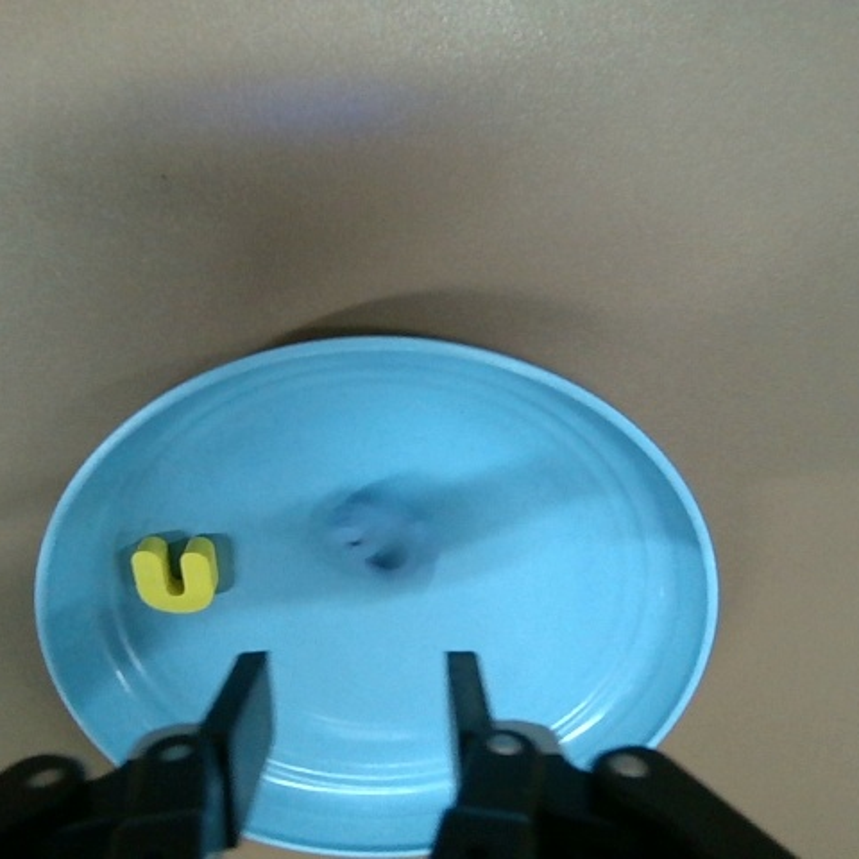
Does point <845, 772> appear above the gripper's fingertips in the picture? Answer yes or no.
No.
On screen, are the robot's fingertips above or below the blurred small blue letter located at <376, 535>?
In the camera image, the robot's fingertips are below the blurred small blue letter located at <376, 535>.
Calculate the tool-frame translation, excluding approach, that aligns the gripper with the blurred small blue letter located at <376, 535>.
In gripper coordinates, pointing the fingers straight at the blurred small blue letter located at <376, 535> calls for a shift of 0.3 cm to the right and 2.3 cm up.
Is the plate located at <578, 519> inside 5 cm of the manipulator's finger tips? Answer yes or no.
No.
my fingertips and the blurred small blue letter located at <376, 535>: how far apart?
The blurred small blue letter located at <376, 535> is 5.4 cm away.
